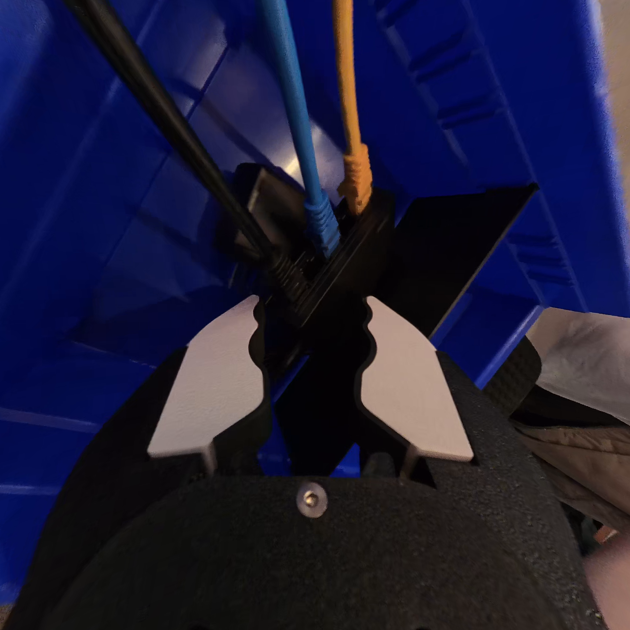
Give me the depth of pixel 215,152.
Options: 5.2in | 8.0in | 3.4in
5.2in

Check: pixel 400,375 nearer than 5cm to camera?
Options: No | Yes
No

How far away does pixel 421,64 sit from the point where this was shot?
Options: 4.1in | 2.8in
4.1in

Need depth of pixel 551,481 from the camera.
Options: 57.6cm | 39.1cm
57.6cm

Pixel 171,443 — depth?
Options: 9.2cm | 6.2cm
6.2cm

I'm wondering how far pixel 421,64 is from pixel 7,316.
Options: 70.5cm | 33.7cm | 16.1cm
16.1cm

